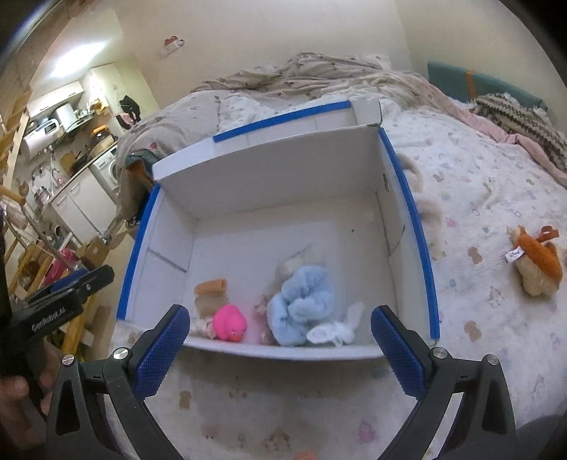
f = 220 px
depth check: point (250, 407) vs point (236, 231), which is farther Point (236, 231) is further.
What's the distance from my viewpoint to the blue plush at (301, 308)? It's roughly 8.3 in from the lens.
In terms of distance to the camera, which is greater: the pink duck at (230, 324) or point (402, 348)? The pink duck at (230, 324) is farther.
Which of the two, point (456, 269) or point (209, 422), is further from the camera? Point (456, 269) is further.
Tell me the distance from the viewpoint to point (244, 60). The depth is 44.3 in.
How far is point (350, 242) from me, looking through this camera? It's 11.0 in away.
